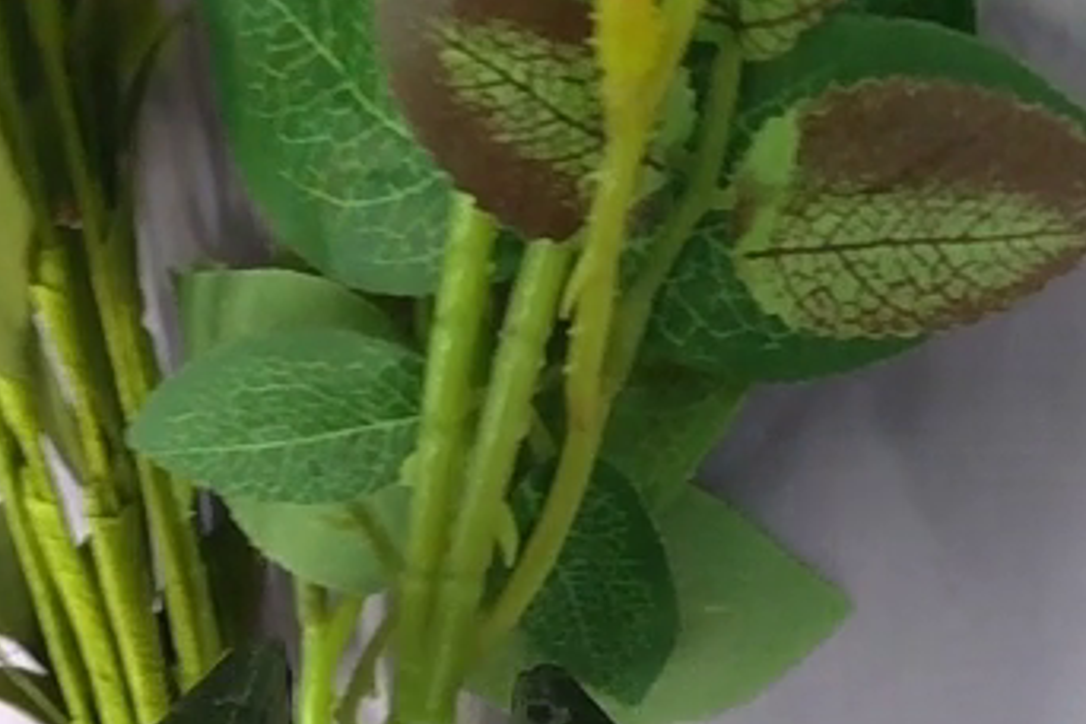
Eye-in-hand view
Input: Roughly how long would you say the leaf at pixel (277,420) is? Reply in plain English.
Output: Lengthwise, the leaf at pixel (277,420) comes in at around 2.8 cm.
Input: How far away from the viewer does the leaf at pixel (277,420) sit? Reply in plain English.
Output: The distance between the lens and the leaf at pixel (277,420) is 13.2 cm.
